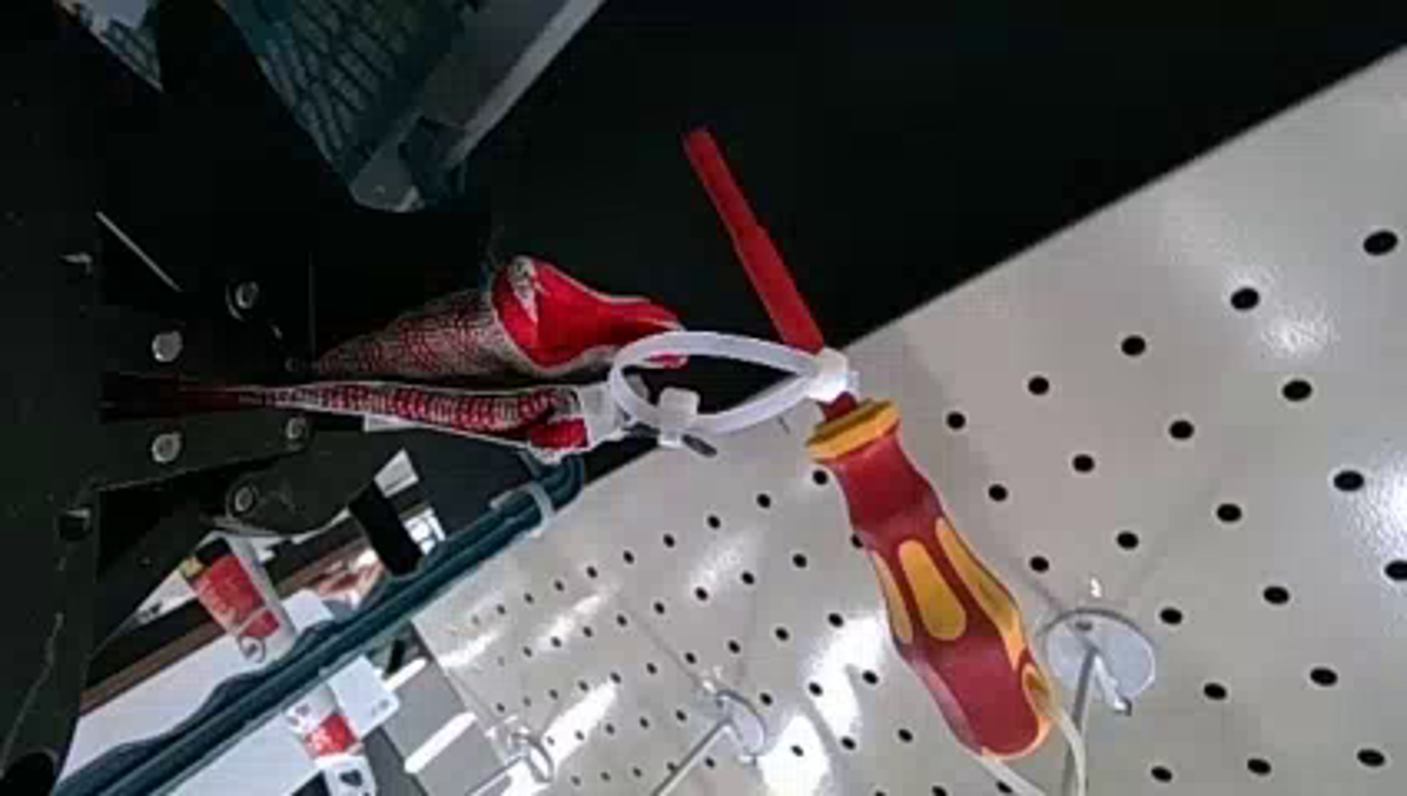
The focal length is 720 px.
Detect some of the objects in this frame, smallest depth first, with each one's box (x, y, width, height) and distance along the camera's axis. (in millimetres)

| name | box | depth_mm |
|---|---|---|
| white pegboard | [418, 56, 989, 740] | 210 |
| metal pegboard hook | [1039, 607, 116, 189] | 243 |
| metal pegboard hook | [650, 683, 120, 113] | 342 |
| metal pegboard hook | [465, 726, 92, 70] | 450 |

